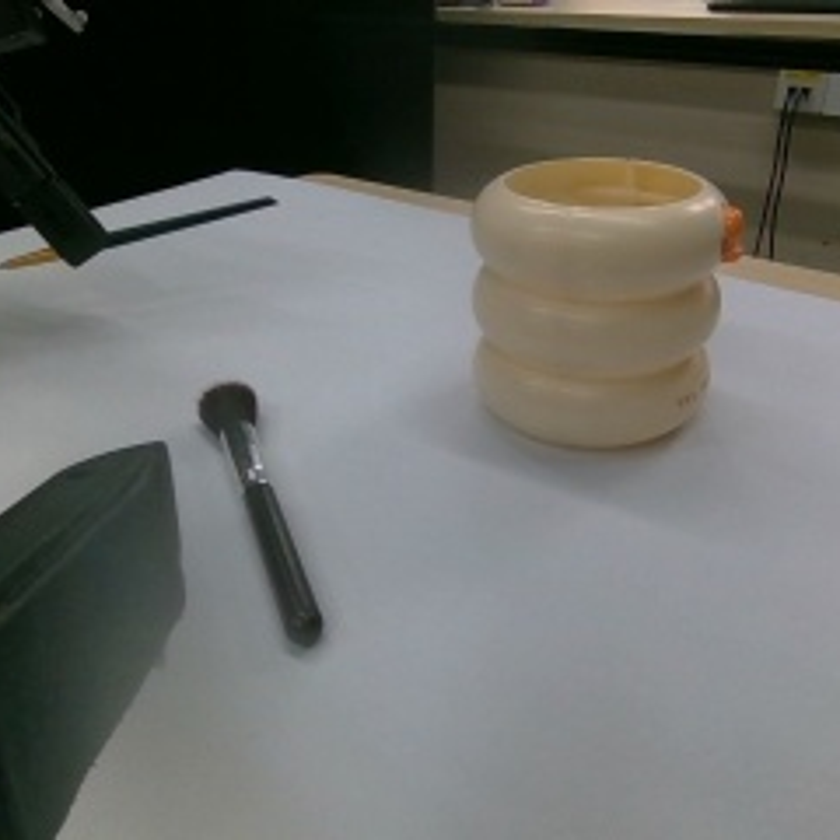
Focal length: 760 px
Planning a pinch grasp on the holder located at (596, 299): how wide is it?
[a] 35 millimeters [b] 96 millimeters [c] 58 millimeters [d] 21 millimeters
[b] 96 millimeters
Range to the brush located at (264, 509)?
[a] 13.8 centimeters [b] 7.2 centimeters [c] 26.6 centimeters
[c] 26.6 centimeters
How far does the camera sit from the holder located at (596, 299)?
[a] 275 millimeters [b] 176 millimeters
[a] 275 millimeters
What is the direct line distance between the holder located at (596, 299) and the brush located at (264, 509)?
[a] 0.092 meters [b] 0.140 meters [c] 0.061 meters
[b] 0.140 meters
